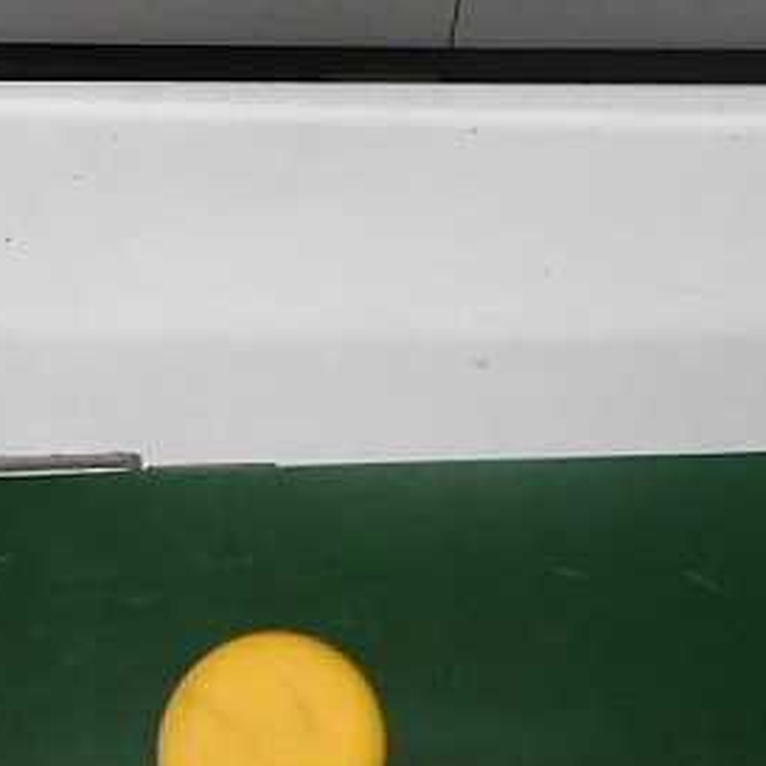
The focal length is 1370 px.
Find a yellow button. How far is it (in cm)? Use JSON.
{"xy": [270, 744], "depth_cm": 25.8}
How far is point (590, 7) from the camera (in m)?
0.486
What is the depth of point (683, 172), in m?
0.490
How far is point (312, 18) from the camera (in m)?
0.487
